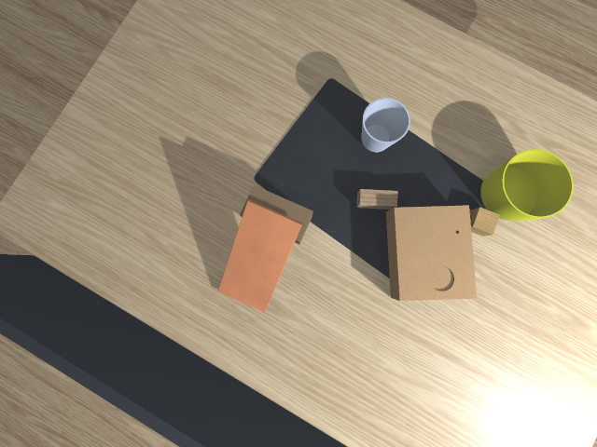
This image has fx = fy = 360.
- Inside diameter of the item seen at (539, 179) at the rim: 12.0 centimeters
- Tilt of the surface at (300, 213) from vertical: 90 deg
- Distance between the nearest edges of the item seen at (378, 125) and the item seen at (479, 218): 20.3 centimeters
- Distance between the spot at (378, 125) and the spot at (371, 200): 17.1 centimeters
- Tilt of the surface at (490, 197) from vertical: 5 deg
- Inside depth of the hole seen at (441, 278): 0.4 centimeters
